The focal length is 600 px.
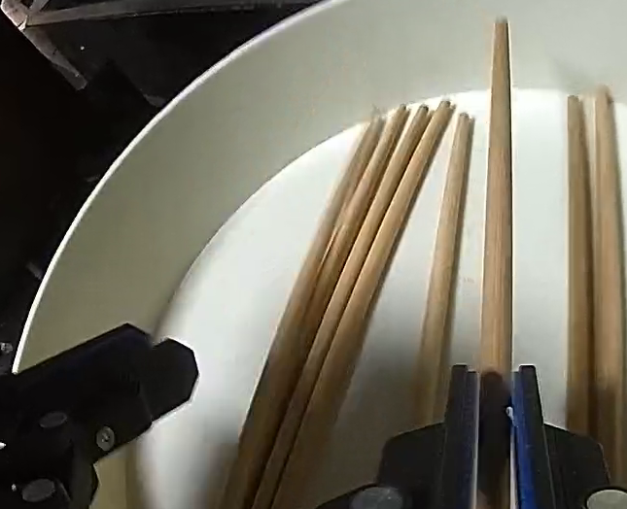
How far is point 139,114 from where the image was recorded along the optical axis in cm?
36.8

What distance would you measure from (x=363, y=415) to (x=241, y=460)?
4.6 cm

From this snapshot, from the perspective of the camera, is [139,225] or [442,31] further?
[139,225]

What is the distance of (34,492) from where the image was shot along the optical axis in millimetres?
97

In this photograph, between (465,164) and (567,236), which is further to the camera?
(465,164)

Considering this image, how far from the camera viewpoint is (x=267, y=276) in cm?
23.9

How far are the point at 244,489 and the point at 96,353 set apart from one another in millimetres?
74

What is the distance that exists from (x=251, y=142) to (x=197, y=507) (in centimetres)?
14.8

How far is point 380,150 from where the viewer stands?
0.24m

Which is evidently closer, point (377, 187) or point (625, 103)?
point (625, 103)

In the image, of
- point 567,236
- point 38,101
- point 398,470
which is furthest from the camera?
point 38,101

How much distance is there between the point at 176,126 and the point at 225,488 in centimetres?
14.0

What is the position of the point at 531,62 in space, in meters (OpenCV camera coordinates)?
(0.079, -0.073, 0.205)

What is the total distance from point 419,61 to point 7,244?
21.8 cm

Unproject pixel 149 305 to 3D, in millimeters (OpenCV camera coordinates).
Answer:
(-73, 22, 256)

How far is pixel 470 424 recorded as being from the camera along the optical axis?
0.10 meters

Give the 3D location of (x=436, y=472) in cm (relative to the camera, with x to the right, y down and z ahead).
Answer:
(1.7, 3.3, 8.5)

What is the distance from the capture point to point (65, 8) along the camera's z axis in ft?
2.55

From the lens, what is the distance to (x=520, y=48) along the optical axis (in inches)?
8.00

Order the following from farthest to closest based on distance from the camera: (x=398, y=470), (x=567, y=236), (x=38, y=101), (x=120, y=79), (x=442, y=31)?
(x=120, y=79), (x=38, y=101), (x=442, y=31), (x=567, y=236), (x=398, y=470)

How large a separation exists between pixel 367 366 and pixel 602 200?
0.311ft

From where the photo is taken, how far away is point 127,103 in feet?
1.22

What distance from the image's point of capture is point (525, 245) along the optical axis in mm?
186
